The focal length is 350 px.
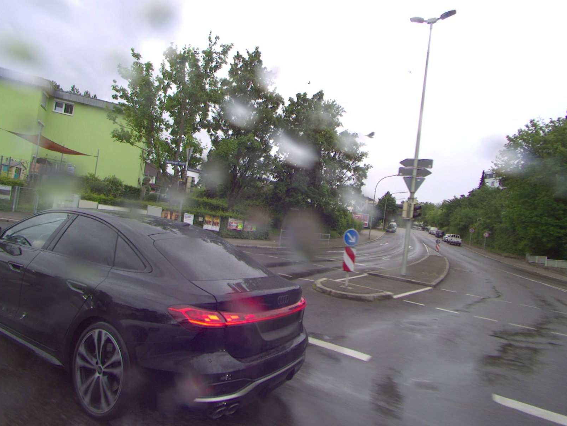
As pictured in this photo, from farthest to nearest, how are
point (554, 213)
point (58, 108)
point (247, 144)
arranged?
point (58, 108) → point (554, 213) → point (247, 144)

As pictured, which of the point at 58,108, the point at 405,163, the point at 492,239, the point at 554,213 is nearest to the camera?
the point at 405,163

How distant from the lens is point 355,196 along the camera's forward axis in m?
36.6

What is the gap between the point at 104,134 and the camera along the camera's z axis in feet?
119

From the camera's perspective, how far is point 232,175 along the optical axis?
29912 mm

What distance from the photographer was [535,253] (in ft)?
124

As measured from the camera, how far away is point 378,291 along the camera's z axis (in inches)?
363

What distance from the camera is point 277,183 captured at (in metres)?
32.1

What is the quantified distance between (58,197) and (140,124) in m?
6.92

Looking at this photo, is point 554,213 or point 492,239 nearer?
point 554,213

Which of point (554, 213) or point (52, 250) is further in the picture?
point (554, 213)

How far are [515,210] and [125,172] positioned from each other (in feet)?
152

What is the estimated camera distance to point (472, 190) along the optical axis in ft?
251

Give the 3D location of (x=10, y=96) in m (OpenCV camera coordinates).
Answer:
(-24.85, -10.21, 31.19)

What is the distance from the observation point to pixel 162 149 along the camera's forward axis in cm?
2061

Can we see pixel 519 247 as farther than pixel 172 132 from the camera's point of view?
Yes

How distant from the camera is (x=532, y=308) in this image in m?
11.0

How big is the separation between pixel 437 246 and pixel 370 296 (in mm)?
27057

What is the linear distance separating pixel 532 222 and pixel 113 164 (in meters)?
43.1

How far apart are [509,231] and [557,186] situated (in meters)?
13.8

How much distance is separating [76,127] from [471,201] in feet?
237

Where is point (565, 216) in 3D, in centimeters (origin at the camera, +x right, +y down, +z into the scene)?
(2578, 30, 3313)

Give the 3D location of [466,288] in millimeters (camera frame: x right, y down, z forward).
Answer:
(7192, 2862, 13993)
